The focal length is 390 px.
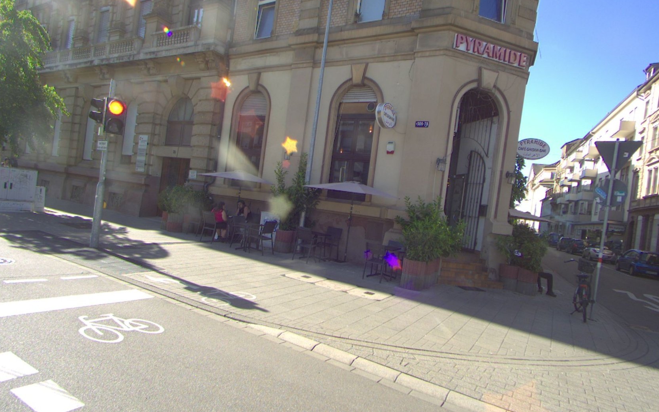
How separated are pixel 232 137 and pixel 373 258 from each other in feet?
22.1

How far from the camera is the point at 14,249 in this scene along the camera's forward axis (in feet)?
24.9

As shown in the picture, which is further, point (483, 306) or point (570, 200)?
point (570, 200)

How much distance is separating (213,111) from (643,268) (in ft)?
77.1

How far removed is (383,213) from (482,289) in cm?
307

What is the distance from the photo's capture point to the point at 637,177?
35006mm

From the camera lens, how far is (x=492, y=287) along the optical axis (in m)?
10.0

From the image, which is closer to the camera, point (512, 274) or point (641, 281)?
point (512, 274)

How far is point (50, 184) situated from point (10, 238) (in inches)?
555

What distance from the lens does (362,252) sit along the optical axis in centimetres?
1087

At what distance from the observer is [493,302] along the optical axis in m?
8.34

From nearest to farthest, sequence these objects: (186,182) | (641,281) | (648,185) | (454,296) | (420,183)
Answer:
(454,296), (420,183), (186,182), (641,281), (648,185)

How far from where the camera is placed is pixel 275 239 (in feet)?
38.2

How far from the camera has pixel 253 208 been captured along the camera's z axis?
13.1 meters

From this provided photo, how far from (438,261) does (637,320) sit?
16.2ft

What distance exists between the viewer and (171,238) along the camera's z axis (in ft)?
37.3

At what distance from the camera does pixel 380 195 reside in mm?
9930

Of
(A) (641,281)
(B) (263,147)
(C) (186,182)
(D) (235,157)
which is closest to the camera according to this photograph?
(B) (263,147)

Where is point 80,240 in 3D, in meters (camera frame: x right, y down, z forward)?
(-5.98, 0.81, 9.27)

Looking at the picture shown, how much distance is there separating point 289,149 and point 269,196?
63.4 inches

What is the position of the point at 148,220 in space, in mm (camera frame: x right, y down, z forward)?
(-7256, 552, 15519)

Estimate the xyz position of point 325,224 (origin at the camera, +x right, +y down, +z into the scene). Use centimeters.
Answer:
(-12, 54, 1157)
